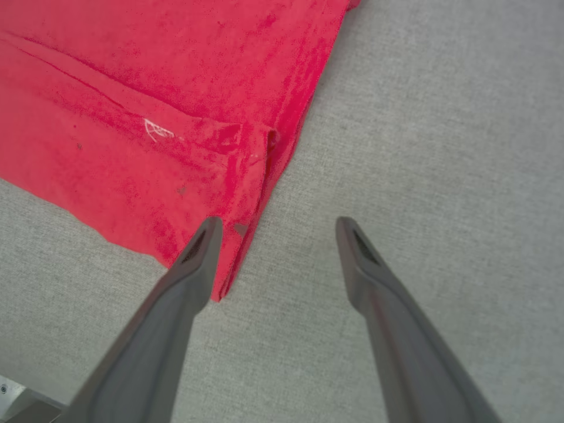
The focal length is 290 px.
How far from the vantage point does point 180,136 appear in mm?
164

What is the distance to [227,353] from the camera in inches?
6.73

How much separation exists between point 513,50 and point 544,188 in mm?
88

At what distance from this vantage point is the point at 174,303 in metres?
0.07

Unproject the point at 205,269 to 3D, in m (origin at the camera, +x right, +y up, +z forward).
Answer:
(-0.023, -0.017, 0.085)

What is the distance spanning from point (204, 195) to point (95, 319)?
10.5 cm

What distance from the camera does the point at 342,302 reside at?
16.8 cm

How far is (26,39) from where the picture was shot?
17.7 cm

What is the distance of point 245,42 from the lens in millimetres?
170

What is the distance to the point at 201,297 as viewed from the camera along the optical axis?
0.08 metres

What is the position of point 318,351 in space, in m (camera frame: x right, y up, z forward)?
(0.021, -0.082, 0.169)

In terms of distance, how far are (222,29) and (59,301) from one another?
0.20m

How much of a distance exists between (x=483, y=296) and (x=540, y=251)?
0.143 feet

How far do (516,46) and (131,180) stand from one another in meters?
0.25

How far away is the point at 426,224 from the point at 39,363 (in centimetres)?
26.0

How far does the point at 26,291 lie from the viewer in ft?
0.58

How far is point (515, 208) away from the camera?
170 millimetres

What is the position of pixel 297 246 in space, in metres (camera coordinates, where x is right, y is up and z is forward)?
(0.009, -0.020, 0.169)
